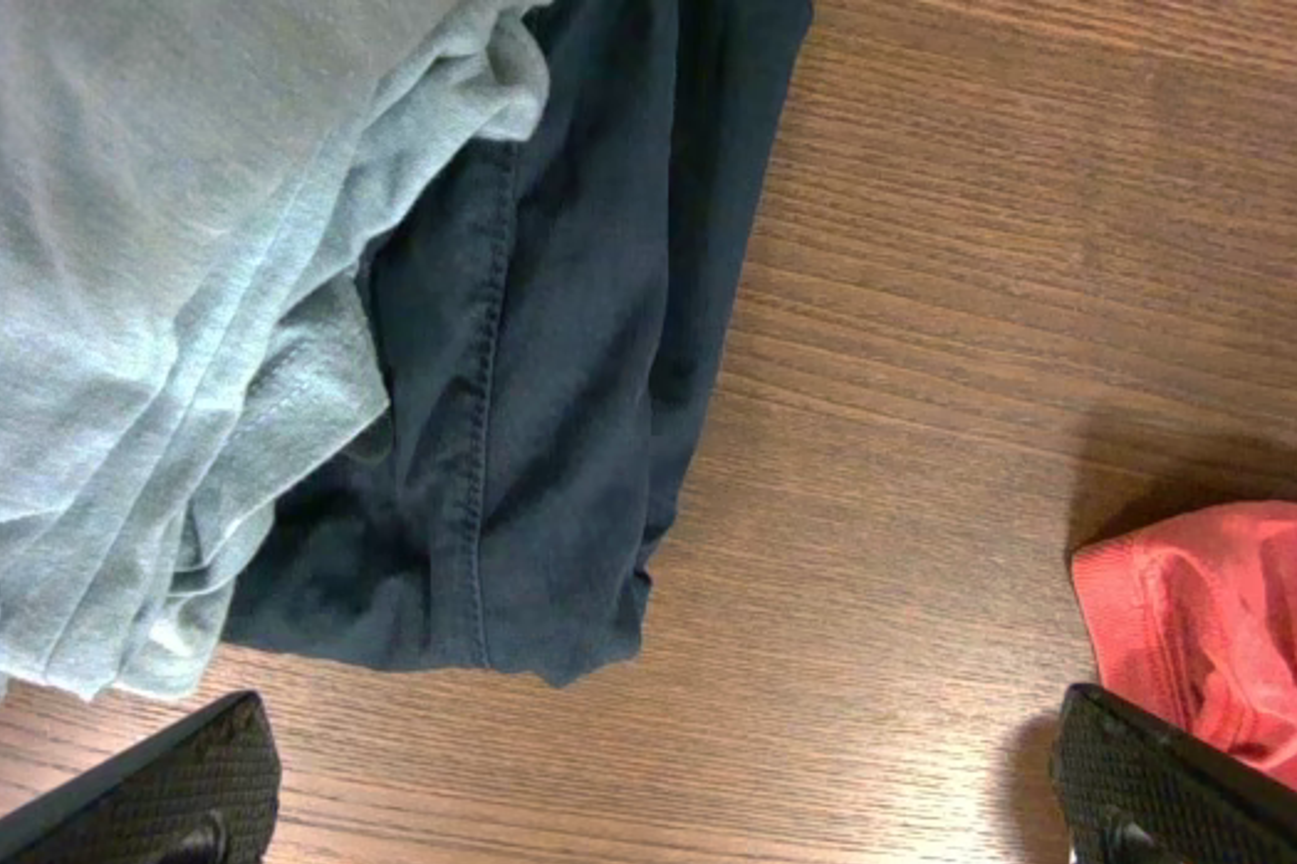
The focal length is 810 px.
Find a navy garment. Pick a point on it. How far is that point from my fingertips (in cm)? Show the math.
Where the fingertips would meet: pixel (663, 732), depth ≈ 9.5 cm
Navy garment: pixel (456, 548), depth ≈ 18.2 cm
Forward = object depth − fingertip depth = 18.2 − 9.5 = 8.7 cm
Right of the fingertips ≈ -4.8 cm
Down from the fingertips ≈ -1.1 cm
Total distance = √(forward² + right² + down²) = √(8.7² + (-4.8)² + (-1.1)²) = 10.0 cm
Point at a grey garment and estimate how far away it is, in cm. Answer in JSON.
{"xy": [159, 157], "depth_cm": 11.9}
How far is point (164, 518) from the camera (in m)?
0.152
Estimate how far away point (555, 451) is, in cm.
17.9
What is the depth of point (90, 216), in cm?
12.4
